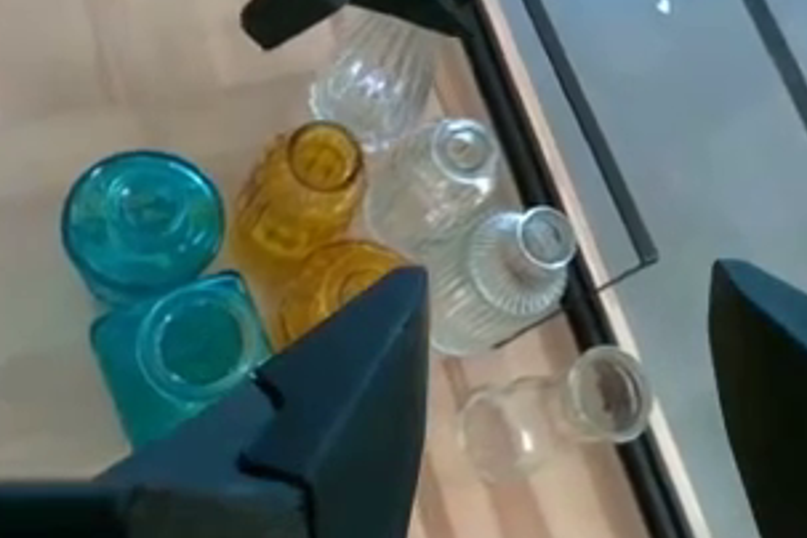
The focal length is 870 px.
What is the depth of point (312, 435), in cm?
6.3
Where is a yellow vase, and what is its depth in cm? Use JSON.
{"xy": [347, 267], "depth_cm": 40.1}
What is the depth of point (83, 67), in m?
0.537
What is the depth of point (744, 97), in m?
1.963
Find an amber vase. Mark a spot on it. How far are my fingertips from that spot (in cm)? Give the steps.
Where the fingertips would meet: pixel (577, 300), depth: about 10.9 cm
Amber vase: pixel (299, 201), depth: about 40.3 cm
Ahead = object depth - fingertip depth = 40.3 - 10.9 = 29.4 cm
Right of the fingertips: about -10.1 cm
Down from the fingertips: about 0.4 cm
Straight-line distance = sqrt(ahead^2 + right^2 + down^2) = sqrt(29.4^2 + (-10.1)^2 + 0.4^2) = 31.1 cm
